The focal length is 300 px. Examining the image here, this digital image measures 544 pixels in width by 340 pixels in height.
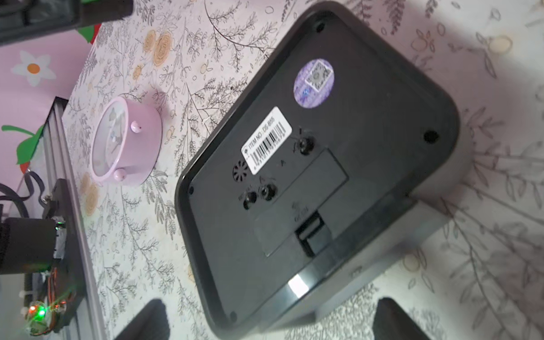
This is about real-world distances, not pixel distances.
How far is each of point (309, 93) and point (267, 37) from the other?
9.8cm

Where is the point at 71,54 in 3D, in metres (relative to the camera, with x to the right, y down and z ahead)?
(-0.379, -0.204, 0.556)

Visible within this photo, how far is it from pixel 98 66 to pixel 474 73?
0.509 metres

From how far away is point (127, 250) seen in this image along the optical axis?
12.17 inches

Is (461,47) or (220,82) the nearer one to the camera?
(461,47)

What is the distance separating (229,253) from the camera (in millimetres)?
169

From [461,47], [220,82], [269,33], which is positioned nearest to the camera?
[461,47]

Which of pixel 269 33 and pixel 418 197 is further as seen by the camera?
pixel 269 33

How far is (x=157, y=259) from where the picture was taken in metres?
0.273

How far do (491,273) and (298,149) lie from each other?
9.1 cm

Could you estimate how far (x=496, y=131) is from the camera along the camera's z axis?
0.416ft

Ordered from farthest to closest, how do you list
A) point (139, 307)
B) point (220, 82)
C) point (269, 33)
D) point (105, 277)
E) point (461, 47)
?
1. point (105, 277)
2. point (139, 307)
3. point (220, 82)
4. point (269, 33)
5. point (461, 47)

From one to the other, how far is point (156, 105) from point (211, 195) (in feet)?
0.589

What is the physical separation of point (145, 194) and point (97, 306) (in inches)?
5.04

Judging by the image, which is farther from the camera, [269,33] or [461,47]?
[269,33]

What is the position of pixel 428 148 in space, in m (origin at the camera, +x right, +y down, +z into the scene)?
(0.056, -0.008, 0.109)

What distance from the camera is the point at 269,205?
15.8 cm

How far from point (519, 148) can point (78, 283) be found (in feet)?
1.359

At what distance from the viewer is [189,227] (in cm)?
19.2

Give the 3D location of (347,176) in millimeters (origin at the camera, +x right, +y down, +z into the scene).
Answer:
(32, 2, 131)

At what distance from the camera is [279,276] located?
0.144 m

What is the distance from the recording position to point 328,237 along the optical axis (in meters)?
0.132

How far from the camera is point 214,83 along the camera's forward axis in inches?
10.26
